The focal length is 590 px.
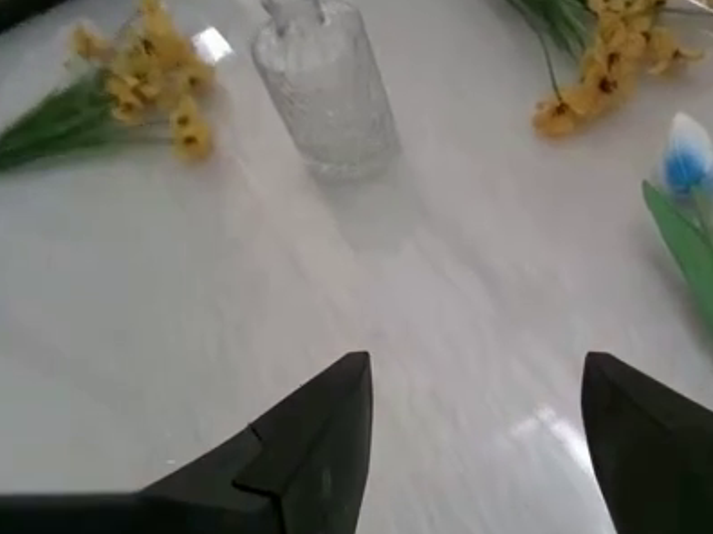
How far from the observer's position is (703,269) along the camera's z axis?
251mm

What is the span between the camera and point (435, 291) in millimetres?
300

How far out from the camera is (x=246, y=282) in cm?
34.1

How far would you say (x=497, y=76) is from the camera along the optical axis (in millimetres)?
382

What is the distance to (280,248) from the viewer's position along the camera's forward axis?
349 mm

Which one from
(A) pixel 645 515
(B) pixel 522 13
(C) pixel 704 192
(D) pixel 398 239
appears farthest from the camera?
(B) pixel 522 13

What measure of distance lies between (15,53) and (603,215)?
21.41 inches

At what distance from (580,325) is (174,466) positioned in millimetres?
205

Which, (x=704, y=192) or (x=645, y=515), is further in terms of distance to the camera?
(x=704, y=192)

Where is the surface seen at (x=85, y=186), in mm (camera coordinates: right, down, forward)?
(-188, -56, 432)

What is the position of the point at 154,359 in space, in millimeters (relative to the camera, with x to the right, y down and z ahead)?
(-109, 51, 328)

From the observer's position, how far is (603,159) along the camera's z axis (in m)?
0.317

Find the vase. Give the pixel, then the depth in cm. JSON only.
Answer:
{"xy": [318, 80], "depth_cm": 31.4}

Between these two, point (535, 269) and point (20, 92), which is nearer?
point (535, 269)

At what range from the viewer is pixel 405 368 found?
280 millimetres

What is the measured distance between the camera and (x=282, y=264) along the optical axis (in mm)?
341

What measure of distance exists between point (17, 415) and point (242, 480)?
0.326 metres

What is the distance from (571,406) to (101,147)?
379mm
